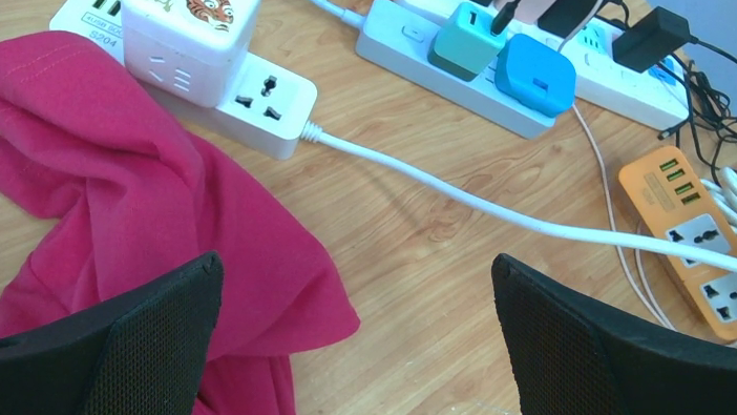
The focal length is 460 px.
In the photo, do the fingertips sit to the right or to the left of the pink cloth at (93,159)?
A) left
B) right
B) right
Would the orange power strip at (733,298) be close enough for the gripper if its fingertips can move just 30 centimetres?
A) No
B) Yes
A) No
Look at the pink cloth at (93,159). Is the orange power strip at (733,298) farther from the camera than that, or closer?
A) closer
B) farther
B) farther
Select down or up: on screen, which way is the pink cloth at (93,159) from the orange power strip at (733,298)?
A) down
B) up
B) up
